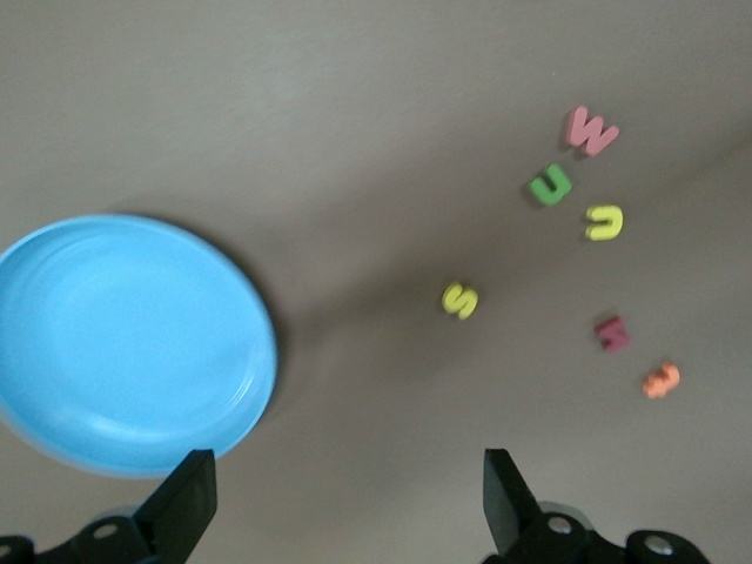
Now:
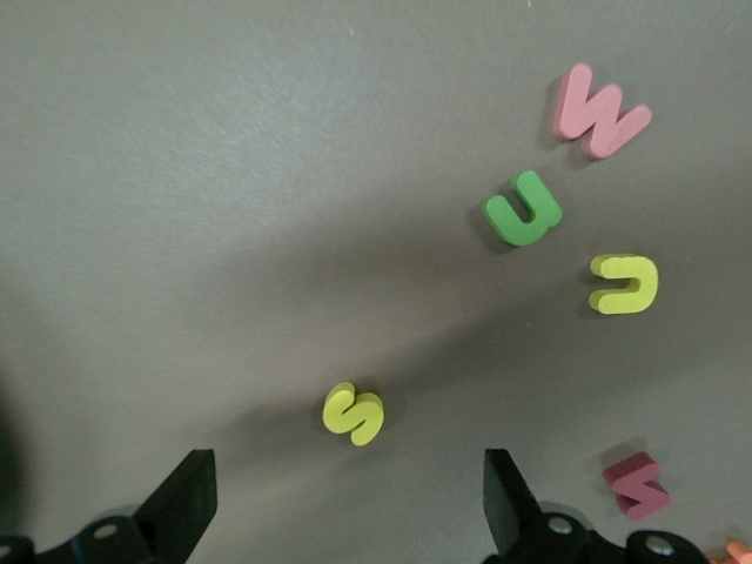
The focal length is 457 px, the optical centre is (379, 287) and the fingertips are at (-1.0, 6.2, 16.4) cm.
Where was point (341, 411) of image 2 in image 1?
[454, 300]
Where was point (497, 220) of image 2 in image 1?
[537, 191]
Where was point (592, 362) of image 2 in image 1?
[587, 267]
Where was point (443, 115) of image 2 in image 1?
[507, 135]
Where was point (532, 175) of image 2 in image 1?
[556, 166]
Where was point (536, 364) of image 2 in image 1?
[556, 270]
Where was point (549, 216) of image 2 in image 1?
[564, 188]
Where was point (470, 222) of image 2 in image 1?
[522, 193]
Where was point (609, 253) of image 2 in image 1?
[596, 205]
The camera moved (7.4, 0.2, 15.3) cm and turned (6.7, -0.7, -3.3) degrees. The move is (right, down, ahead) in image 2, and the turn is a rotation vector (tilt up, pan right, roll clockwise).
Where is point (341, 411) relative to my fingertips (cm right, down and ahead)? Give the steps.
Match in image 1: (454, 300)
Lens distortion: small
Corrected for the turn = (454, 300) rotated by (-6.7, 0.7, 3.3) degrees = (458, 359)
Disparity in x = 458 - 341 = 117 px
Pixels from centre = 458 - 379 = 79 px
Depth = (focal length * move right - pixels from centre * move ahead) / disparity = (457 * 7.4 - 79 * 15.3) / 117 = (3381.8 - 1208.7) / 117 = 2173.1 / 117 = 18.6 cm
Right of the camera = (x - centre x) * depth / focal length = (341 - 379) * 18.6 / 457 = -1.5 cm
Down from the camera = (y - centre y) * depth / focal length = (411 - 287) * 18.6 / 457 = 5.0 cm
From the fingertips = (right, down, depth) - fingertips = (-1.5, 5.0, 18.6) - (-1.0, 6.2, 16.4) = (-0.5, -1.2, 2.2) cm
Is that point where the fingertips would close? no
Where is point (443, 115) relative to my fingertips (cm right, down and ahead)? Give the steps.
Match in image 1: (507, 135)
Lens distortion: small
Corrected for the turn = (507, 135) rotated by (-6.7, 0.7, 3.3) degrees = (516, 199)
Disparity in y = 199 - 115 = 84 px
Pixels from centre = 199 - 287 = -88 px
Depth = (focal length * move down - pixels from centre * move ahead) / disparity = (457 * 0.2 - (-88) * 15.3) / 84 = (91.4 - (-1346.4)) / 84 = 1437.8 / 84 = 17.1 cm
Right of the camera = (x - centre x) * depth / focal length = (443 - 379) * 17.1 / 457 = 2.4 cm
Down from the camera = (y - centre y) * depth / focal length = (115 - 287) * 17.1 / 457 = -6.4 cm
From the fingertips = (right, down, depth) - fingertips = (2.4, -6.4, 17.1) - (-1.0, 6.2, 16.4) = (3.4, -12.6, 0.7) cm
Is that point where the fingertips would close? no
